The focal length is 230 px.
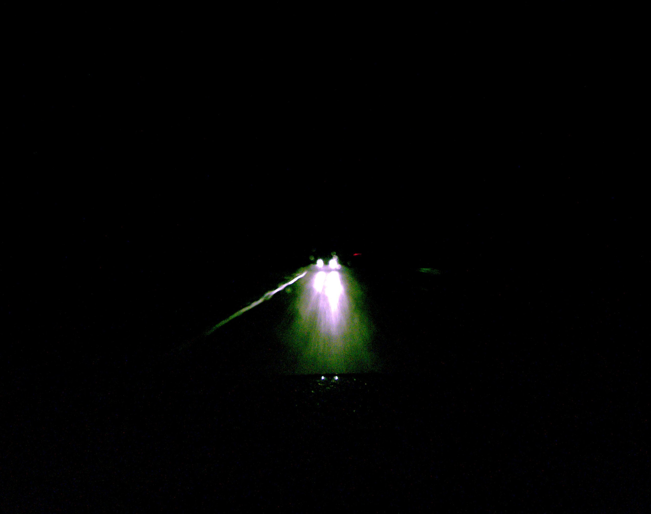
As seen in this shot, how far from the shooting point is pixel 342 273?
2216 cm

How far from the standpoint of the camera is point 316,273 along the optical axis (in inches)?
901

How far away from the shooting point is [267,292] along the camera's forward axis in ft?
34.4

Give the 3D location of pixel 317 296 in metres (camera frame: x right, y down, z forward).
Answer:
(-0.41, 1.60, 10.00)

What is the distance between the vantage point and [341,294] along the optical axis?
10140mm

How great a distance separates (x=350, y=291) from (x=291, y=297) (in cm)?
287

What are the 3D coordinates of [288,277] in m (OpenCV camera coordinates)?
(-2.88, 1.33, 17.22)

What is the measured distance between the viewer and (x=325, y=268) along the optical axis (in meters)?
30.5

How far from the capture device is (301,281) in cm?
1601

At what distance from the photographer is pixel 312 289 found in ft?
38.8

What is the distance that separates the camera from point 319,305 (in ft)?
26.3

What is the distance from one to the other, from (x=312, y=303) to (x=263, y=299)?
2.07m

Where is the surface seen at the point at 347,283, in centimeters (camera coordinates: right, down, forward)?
(131, 148, 1424)

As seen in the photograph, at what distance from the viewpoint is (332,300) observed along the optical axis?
887 centimetres
